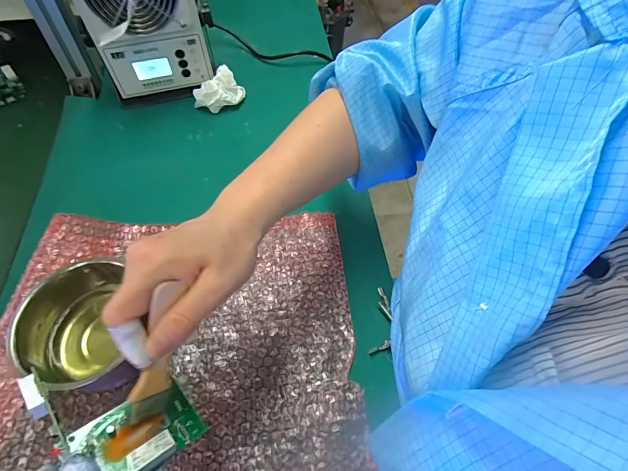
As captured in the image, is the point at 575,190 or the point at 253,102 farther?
the point at 253,102

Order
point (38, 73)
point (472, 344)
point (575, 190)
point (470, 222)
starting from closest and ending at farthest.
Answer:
point (575, 190) → point (472, 344) → point (470, 222) → point (38, 73)

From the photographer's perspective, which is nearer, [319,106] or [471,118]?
[471,118]

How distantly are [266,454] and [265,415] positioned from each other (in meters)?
0.032

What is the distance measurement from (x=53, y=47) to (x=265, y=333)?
54.6 cm

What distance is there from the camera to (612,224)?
141mm

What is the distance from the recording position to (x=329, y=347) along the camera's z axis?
0.392 meters

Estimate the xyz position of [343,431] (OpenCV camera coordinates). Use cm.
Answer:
(2.7, 18.2, 34.4)

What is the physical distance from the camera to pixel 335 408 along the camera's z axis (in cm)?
35.4

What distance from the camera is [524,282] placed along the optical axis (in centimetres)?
16.1

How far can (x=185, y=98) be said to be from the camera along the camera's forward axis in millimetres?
607

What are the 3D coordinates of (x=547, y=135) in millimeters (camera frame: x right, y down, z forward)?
(106, -46, 167)

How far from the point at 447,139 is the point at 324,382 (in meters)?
0.257

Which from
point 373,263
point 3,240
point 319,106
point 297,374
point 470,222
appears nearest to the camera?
point 470,222

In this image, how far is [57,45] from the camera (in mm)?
545

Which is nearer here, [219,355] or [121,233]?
[219,355]

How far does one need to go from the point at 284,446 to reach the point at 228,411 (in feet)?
0.203

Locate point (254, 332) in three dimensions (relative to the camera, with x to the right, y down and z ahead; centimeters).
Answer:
(-6.4, 10.5, 39.7)

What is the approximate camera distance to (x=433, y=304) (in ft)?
0.696

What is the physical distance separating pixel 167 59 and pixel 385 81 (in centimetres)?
42.3

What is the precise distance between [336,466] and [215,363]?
0.151 m

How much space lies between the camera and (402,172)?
37.2 cm

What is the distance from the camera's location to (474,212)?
0.201 meters
